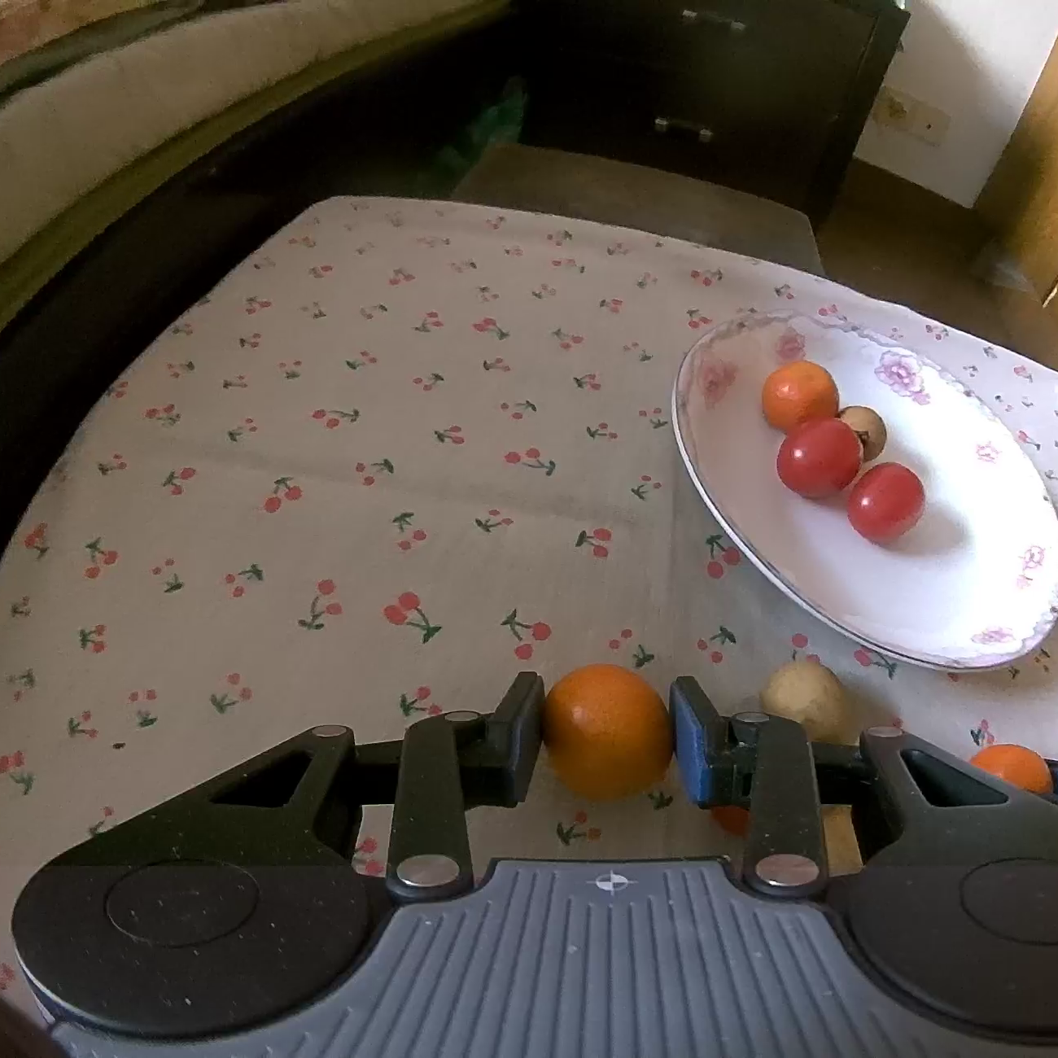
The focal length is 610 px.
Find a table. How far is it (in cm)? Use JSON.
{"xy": [369, 456], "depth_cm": 21.5}
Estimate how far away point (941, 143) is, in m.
1.003
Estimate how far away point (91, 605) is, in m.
0.154
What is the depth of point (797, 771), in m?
0.084
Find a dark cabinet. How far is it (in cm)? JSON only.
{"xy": [695, 90], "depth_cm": 73.9}
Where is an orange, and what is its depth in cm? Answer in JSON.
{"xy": [607, 731], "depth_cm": 13.6}
